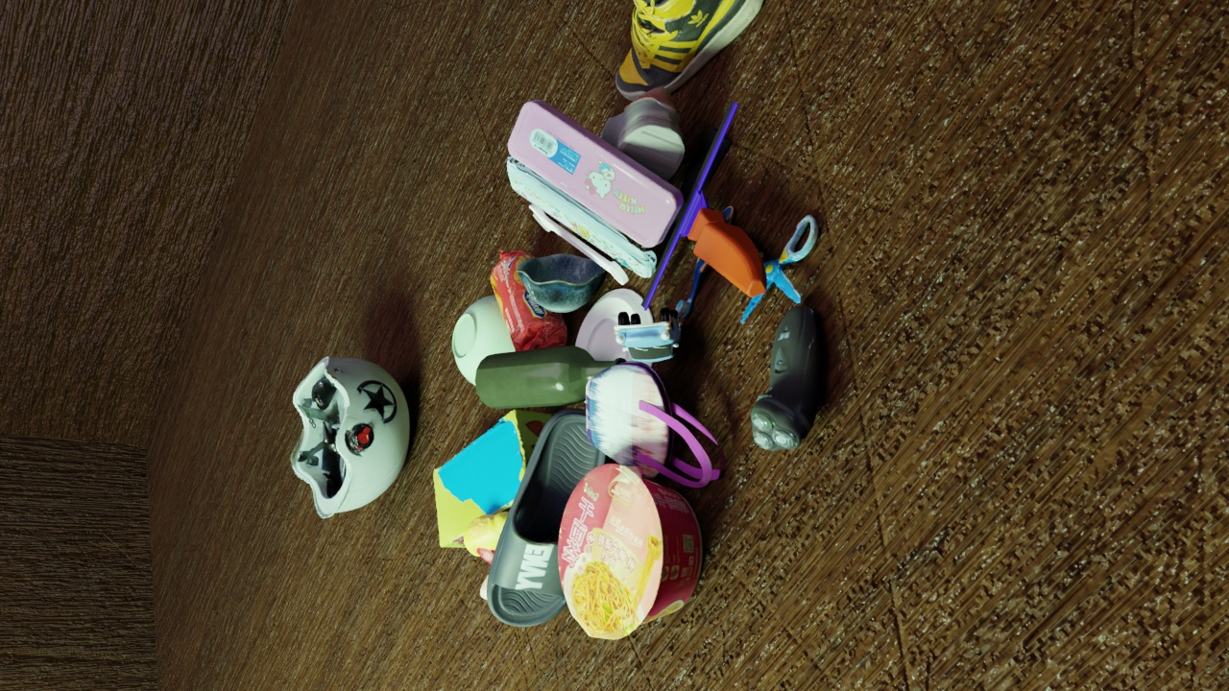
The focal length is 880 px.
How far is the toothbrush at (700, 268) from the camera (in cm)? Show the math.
Edge pixels: (731, 205), (679, 318)
Real size parallel to the image plane: about 13.6 cm
Size in pixels = sqrt((731 - 679)^2 + (318 - 205)^2) = 124 px
Distance = focal length * real size / size in pixels = 880 * 13.6 / 124 = 96.5 cm
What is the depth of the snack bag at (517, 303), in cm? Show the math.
Edge pixels: (508, 251), (544, 348)
Real size parallel to the image plane: about 13.9 cm
Size in pixels = sqrt((544 - 508)^2 + (348 - 251)^2) = 103 px
Distance = focal length * real size / size in pixels = 880 * 13.9 / 103 = 118.8 cm
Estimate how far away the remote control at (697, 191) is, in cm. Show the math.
Edge pixels: (728, 125), (682, 239)
Real size parallel to the image plane: about 14.0 cm
Size in pixels = sqrt((728 - 682)^2 + (239 - 125)^2) = 123 px
Distance = focal length * real size / size in pixels = 880 * 14.0 / 123 = 100.2 cm
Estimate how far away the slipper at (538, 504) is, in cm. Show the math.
Edge pixels: (575, 409), (514, 626)
Real size parallel to the image plane: about 26.2 cm
Size in pixels = sqrt((575 - 514)^2 + (626 - 409)^2) = 225 px
Distance = focal length * real size / size in pixels = 880 * 26.2 / 225 = 102.5 cm
